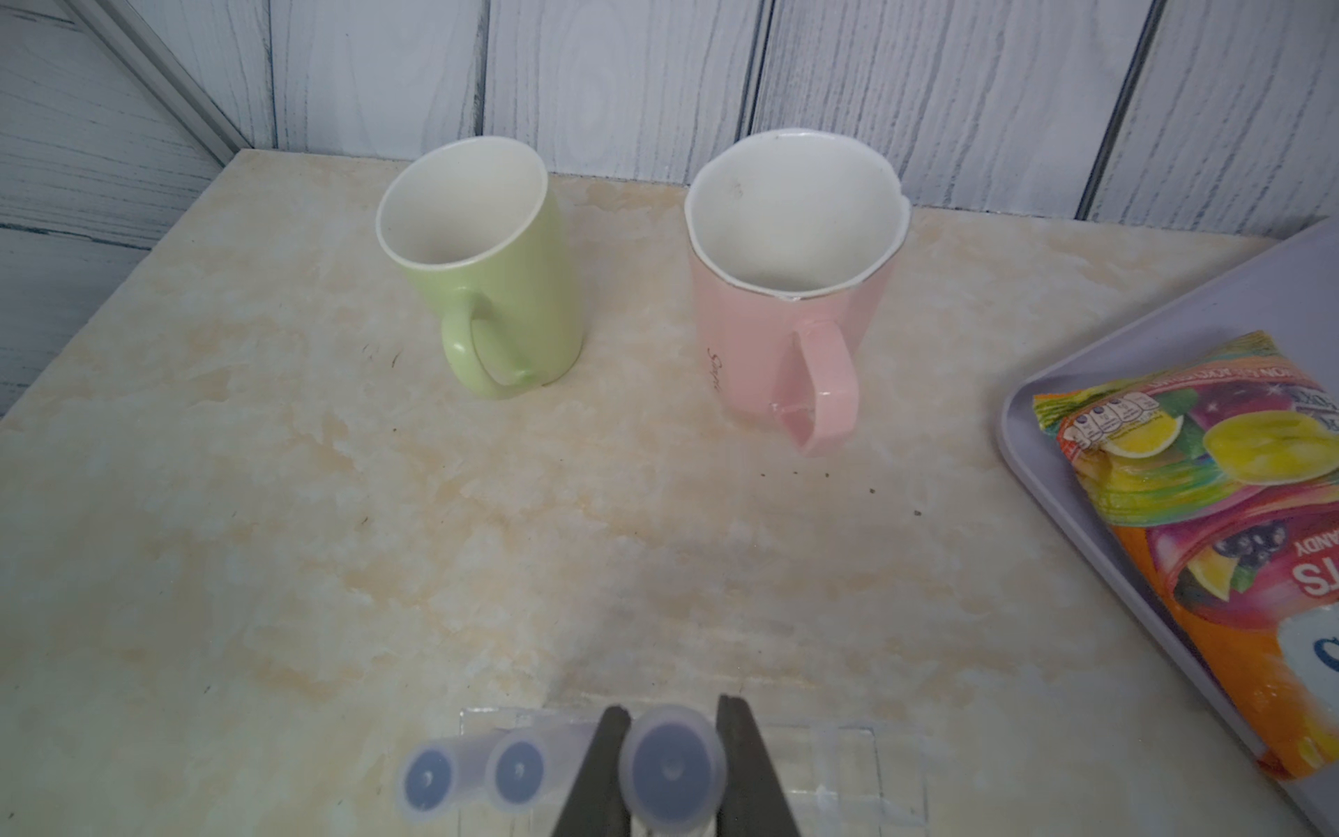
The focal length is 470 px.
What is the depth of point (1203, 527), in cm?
18.6
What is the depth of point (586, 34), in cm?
30.3
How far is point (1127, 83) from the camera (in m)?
0.255
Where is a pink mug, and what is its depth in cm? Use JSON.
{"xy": [797, 210], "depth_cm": 20.8}
